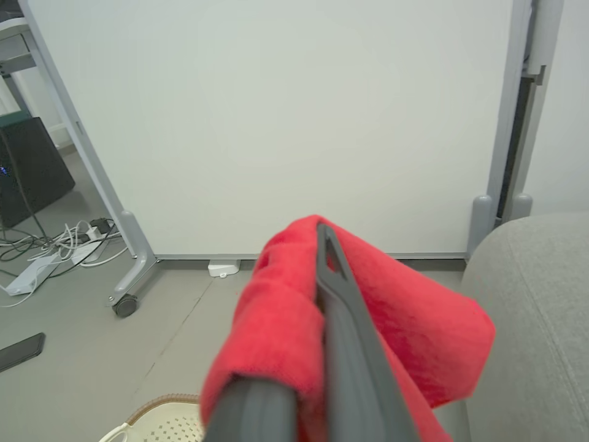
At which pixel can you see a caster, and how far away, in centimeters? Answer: column 124, row 305, 86.8 centimetres
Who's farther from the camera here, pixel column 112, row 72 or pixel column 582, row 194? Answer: Pixel column 112, row 72, I'd say.
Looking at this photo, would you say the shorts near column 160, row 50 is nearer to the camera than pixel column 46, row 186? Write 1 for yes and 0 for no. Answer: The camera can't see the shorts from here.
